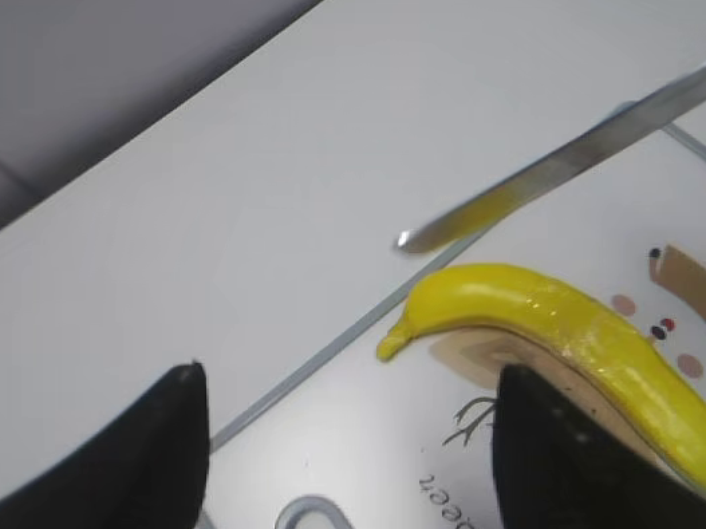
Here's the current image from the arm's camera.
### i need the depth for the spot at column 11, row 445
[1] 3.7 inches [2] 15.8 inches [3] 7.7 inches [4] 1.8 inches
2

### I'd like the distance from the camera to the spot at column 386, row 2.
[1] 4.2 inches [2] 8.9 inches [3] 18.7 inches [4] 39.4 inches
3

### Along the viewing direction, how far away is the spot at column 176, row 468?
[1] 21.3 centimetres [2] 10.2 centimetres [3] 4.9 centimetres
2

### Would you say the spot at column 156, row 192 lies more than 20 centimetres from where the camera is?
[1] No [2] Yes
2

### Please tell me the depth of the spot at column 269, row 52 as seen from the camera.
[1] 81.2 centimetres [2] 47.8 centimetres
2

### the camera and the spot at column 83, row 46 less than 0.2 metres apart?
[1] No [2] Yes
1

